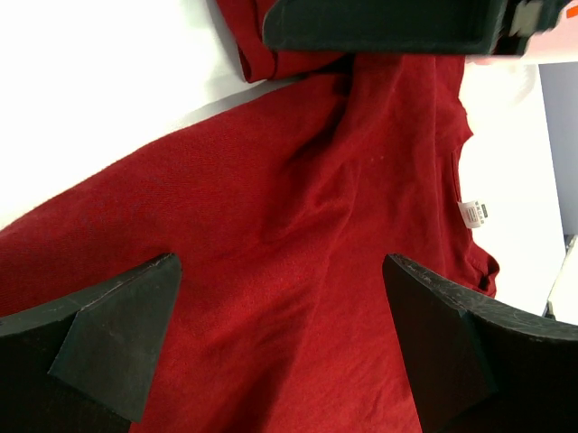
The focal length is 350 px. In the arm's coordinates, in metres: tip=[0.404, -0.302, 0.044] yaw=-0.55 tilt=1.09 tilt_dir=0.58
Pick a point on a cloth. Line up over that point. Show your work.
Cloth: pixel (282, 198)
Spot straight below the gripper: (249, 257)
Offset right in the picture ≈ 0.016 m
Offset up in the picture ≈ 0.028 m
Picture right, in the arm's axes = (cos(yaw), sin(yaw)) = (cos(-0.55), sin(-0.55)) = (0.853, -0.523)
Picture up, in the arm's axes = (-sin(yaw), cos(yaw)) = (0.523, 0.853)
Move = offset right × picture right + offset up × picture up = 0.016 × (0.853, -0.523) + 0.028 × (0.523, 0.853) = (0.028, 0.016) m
Target = tip + move = (0.404, -0.302) + (0.028, 0.016) = (0.432, -0.286) m
Length of the move = √(0.028² + 0.016²) = 0.032 m
Lined up already (within 0.02 m)? 0.032 ≥ 0.02, so no
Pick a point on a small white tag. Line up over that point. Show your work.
Small white tag: pixel (474, 212)
Spot straight below the gripper: (249, 257)
Offset right in the picture ≈ 0.217 m
Offset up in the picture ≈ 0.029 m
Picture right, in the arm's axes = (cos(yaw), sin(yaw)) = (cos(-0.55), sin(-0.55)) = (0.853, -0.523)
Picture up, in the arm's axes = (-sin(yaw), cos(yaw)) = (0.523, 0.853)
Move = offset right × picture right + offset up × picture up = 0.217 × (0.853, -0.523) + 0.029 × (0.523, 0.853) = (0.200, -0.089) m
Target = tip + move = (0.404, -0.302) + (0.200, -0.089) = (0.604, -0.391) m
Length of the move = √(0.200² + (-0.089)²) = 0.219 m
Lined up already (within 0.02 m)? 0.219 ≥ 0.02, so no
